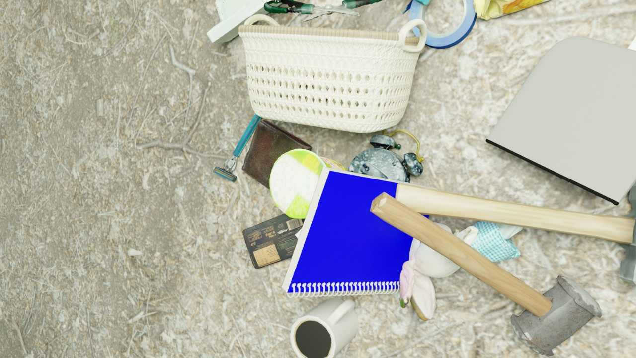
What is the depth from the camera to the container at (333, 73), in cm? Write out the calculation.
Edge pixels: (239, 35), (425, 43)
Actual size parallel to the image plane ≈ 25.9 cm
Apparent size = √((425 − 239)² + (43 − 35)²) = 186 px
Focal length ≈ 460 px
Depth = focal length × actual size / apparent size = 460 × 25.9 / 186 = 64.1 cm
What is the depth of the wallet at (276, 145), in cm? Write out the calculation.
Edge pixels: (287, 132), (257, 181)
Actual size parallel to the image plane ≈ 9.7 cm
Apparent size = √((287 − 257)² + (181 − 132)²) = 57 px
Depth = focal length × actual size / apparent size = 460 × 9.7 / 57 = 78.3 cm
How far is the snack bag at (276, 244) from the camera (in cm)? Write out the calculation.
Edge pixels: (245, 242), (303, 220)
Actual size parallel to the image plane ≈ 10.6 cm
Apparent size = √((303 − 245)² + (242 − 220)²) = 62 px
Depth = focal length × actual size / apparent size = 460 × 10.6 / 62 = 78.6 cm
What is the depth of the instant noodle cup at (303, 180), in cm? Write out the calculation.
Edge pixels: (336, 161), (289, 217)
Actual size parallel to the image plane ≈ 11.1 cm
Apparent size = √((336 − 289)² + (217 − 161)²) = 73 px
Depth = focal length × actual size / apparent size = 460 × 11.1 / 73 = 69.9 cm
